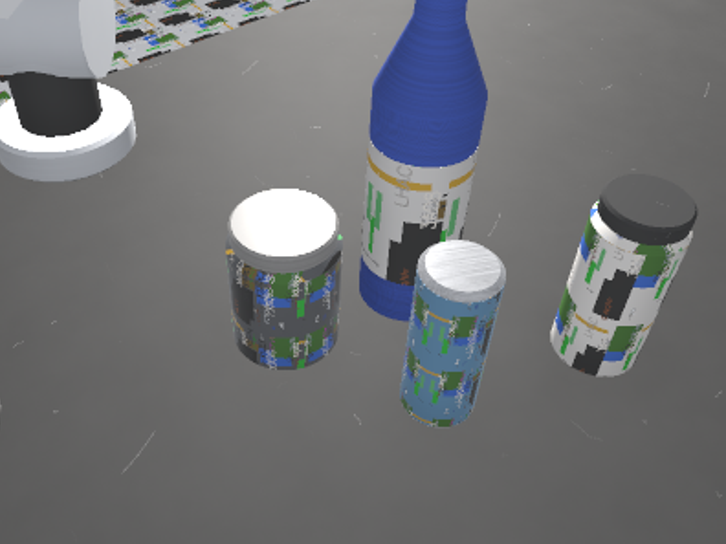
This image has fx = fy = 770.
how far behind the jar @ (285, 277), depth-wise, is the spot at pixel (681, 288)? (Unit: millimeters) Reply in plain English. -> The spot at pixel (681, 288) is farther by 155 millimetres.
From this vantage point, how far off is the bottle @ (424, 119)? (Unit: millimeters) Reply in plain English. -> 481 millimetres, roughly.
Compute the norm of the vector from the jar @ (285, 277) to the bottle @ (424, 119). (Unit: millimeters) Reply in plain English. -> I get 134 millimetres.
Does the camera see the can @ (450, 330) from a shorter distance than the spot at pixel (109, 112)? (Y/N) -> Y
Say which is more distant from the camera: the spot at pixel (125, 48) or the spot at pixel (301, 213). Reply in plain English. -> The more distant is the spot at pixel (125, 48).
In the actual world, the spot at pixel (125, 48) is how far from the can @ (450, 330)? (Unit: millimeters) Reply in plain English. -> It comes to 2491 millimetres.
what depth is the spot at pixel (297, 317) at
(Unit: millimeters) Reply in plain English. -> About 524 millimetres from the camera.
Could you estimate how far the spot at pixel (563, 330) is from the camera? (Unit: millimeters) Reply in plain English. -> Close to 571 millimetres.
